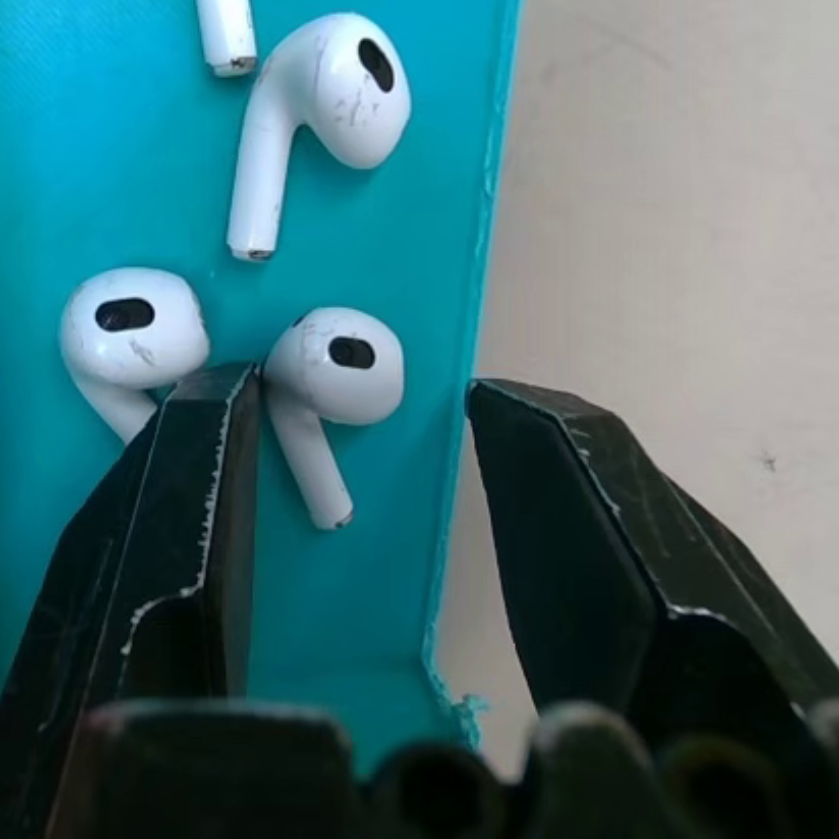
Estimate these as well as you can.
Can you work out the 3D position of the tiny glossy white earbud relative to the camera? Please use x right, y down, z forward and give the numbers in mm. -> -19, -2, 88
